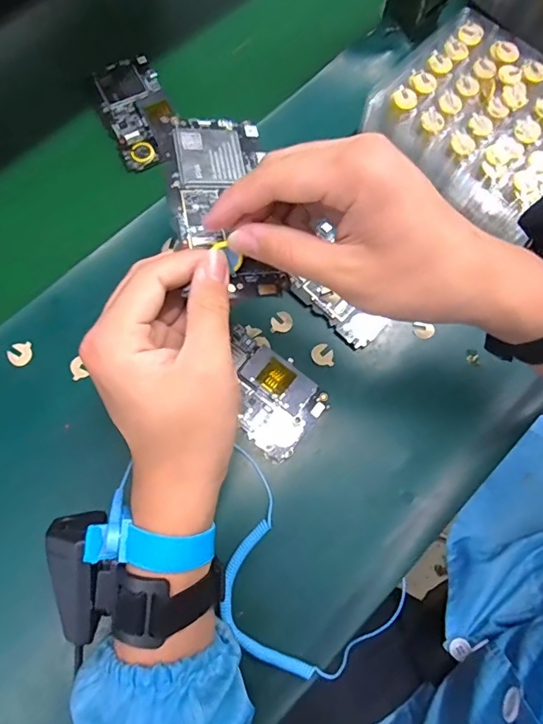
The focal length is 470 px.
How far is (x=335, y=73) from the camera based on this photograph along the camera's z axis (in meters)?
0.468

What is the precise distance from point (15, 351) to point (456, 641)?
474 mm

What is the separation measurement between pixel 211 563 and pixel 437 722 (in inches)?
8.81

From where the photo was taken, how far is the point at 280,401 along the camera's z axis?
0.376 meters

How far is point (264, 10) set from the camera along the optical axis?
512 mm

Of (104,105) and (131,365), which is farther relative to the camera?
(104,105)

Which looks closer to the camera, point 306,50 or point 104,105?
point 104,105

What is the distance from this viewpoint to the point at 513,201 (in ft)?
1.252

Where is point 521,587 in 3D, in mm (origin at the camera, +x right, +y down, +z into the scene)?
(245, 221, 466)

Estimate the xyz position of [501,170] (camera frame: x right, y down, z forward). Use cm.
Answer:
(18.3, -15.3, 37.9)

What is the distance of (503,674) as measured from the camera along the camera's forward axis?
0.326 meters

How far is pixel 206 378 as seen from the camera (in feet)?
0.788

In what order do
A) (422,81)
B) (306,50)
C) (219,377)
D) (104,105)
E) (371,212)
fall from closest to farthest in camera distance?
(371,212), (219,377), (422,81), (104,105), (306,50)

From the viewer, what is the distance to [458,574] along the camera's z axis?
1.632 feet

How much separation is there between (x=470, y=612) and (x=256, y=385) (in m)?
0.318

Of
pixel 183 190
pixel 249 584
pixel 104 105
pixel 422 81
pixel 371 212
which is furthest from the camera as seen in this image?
pixel 104 105

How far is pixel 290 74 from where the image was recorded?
55.0 centimetres

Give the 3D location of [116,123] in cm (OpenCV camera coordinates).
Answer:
(-14.8, -22.7, 45.2)

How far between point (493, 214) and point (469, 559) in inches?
13.71

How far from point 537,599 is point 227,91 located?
2.083 feet

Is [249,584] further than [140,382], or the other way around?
[249,584]

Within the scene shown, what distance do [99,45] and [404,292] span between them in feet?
2.084

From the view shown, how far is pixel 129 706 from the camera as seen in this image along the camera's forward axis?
0.790ft
